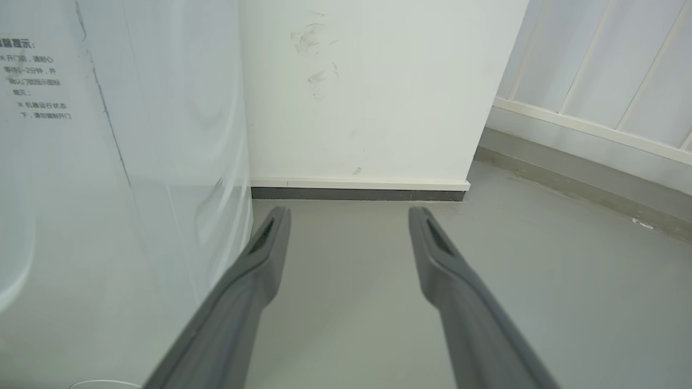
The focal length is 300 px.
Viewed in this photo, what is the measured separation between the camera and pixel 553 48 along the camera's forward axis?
1.248 meters

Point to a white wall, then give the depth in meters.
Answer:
(353, 72), 0.796 meters

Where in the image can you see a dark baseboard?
(358, 193)

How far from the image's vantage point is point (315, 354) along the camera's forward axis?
55.4cm

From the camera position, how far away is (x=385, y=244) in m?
0.827

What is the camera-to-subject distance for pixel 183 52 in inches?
12.61

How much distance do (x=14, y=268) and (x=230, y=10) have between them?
0.505 meters

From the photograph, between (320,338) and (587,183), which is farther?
(587,183)

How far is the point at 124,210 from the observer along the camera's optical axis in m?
0.227

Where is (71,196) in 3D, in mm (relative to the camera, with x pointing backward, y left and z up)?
(-214, 201, -1)

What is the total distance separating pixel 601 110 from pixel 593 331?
102.9cm

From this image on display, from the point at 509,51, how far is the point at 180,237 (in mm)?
896

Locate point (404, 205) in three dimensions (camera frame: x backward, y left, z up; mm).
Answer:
(-996, -195, -37)

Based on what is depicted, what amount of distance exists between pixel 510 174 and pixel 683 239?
593 mm

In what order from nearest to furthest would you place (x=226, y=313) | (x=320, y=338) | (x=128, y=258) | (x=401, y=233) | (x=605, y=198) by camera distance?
1. (x=226, y=313)
2. (x=128, y=258)
3. (x=320, y=338)
4. (x=401, y=233)
5. (x=605, y=198)

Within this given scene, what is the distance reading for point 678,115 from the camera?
1105mm

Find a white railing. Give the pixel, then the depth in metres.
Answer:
[609, 133], 1.231 metres

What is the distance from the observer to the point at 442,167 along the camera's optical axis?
3.210 feet

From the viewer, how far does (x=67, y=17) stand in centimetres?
15.8

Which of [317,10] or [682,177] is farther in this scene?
[682,177]
